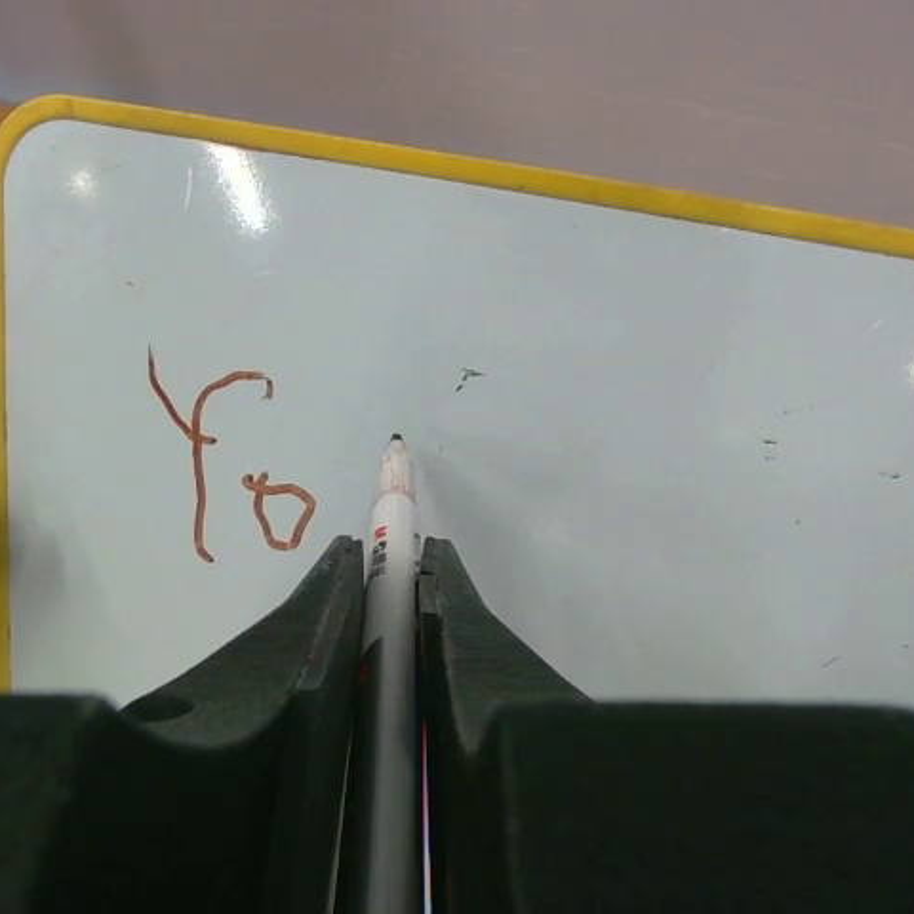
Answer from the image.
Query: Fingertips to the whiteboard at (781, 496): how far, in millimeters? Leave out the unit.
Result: 100
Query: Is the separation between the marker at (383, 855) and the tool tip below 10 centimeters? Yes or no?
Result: yes
